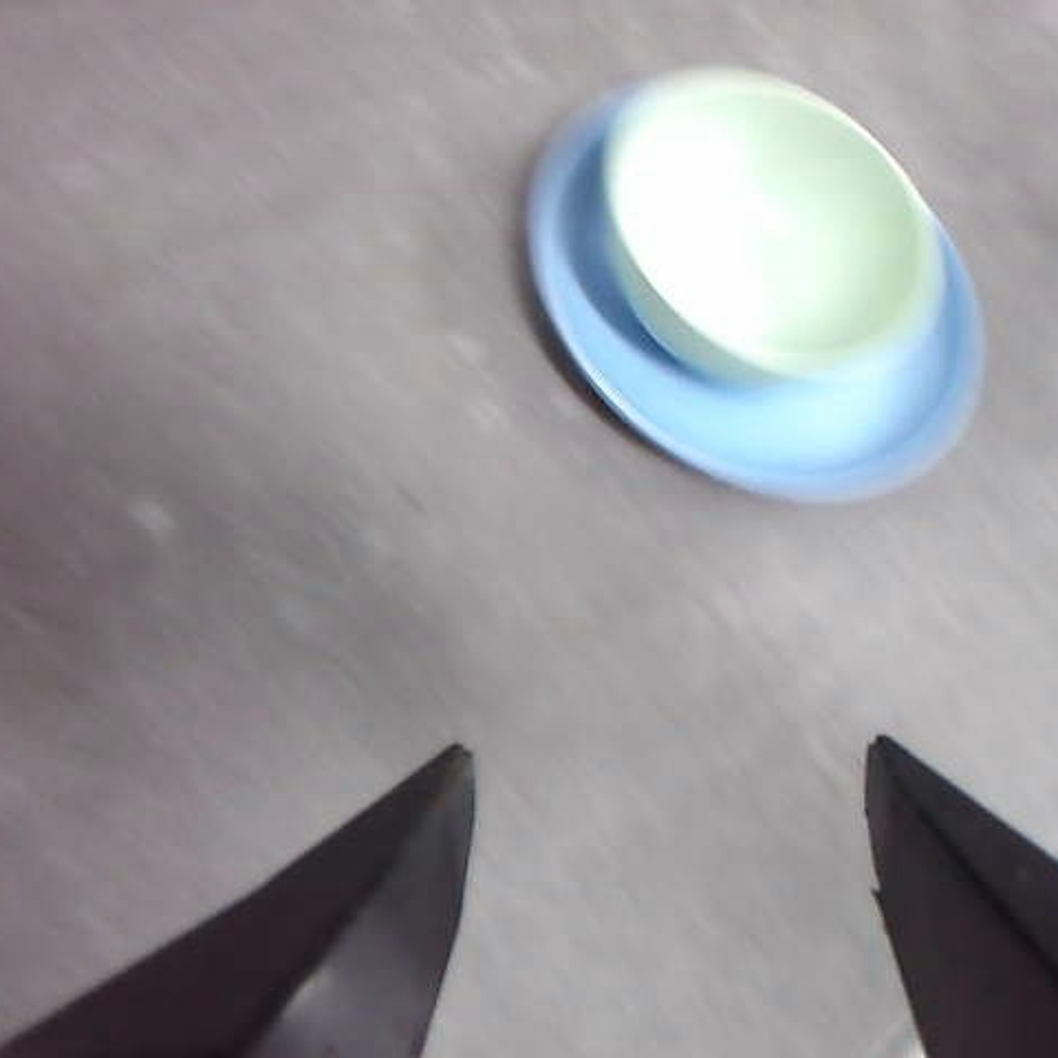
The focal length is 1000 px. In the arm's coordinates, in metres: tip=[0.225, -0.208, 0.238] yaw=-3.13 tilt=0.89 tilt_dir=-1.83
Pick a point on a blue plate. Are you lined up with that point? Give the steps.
Blue plate: pixel (856, 435)
Where the gripper would land if lowered vertically: (456, 946)
Error right in the picture ≈ 0.149 m
Error up in the picture ≈ 0.205 m
Picture right, in the arm's axes = (cos(yaw), sin(yaw)) = (cos(-3.13), sin(-3.13)) = (-1.000, -0.012)
Picture up, in the arm's axes = (-sin(yaw), cos(yaw)) = (0.012, -1.000)
Move = error right × picture right + error up × picture up = 0.149 × (-1.000, -0.012) + 0.205 × (0.012, -1.000) = (-0.147, -0.207) m
Target = tip + move = (0.225, -0.208) + (-0.147, -0.207) = (0.078, -0.415) m
Distance to move = √((-0.147)² + (-0.207)²) = 0.254 m
Lined up (within 0.02 m)? 0.254 ≥ 0.02, so no
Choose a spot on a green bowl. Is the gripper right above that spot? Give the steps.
Green bowl: pixel (776, 254)
Where the gripper would land if lowered vertically: (456, 946)
Error right in the picture ≈ 0.113 m
Error up in the picture ≈ 0.291 m
Picture right, in the arm's axes = (cos(yaw), sin(yaw)) = (cos(-3.13), sin(-3.13)) = (-1.000, -0.012)
Picture up, in the arm's axes = (-sin(yaw), cos(yaw)) = (0.012, -1.000)
Move = error right × picture right + error up × picture up = 0.113 × (-1.000, -0.012) + 0.291 × (0.012, -1.000) = (-0.110, -0.292) m
Target = tip + move = (0.225, -0.208) + (-0.110, -0.292) = (0.115, -0.500) m
Distance to move = √((-0.110)² + (-0.292)²) = 0.312 m
Lined up (within 0.02 m)? 0.312 ≥ 0.02, so no
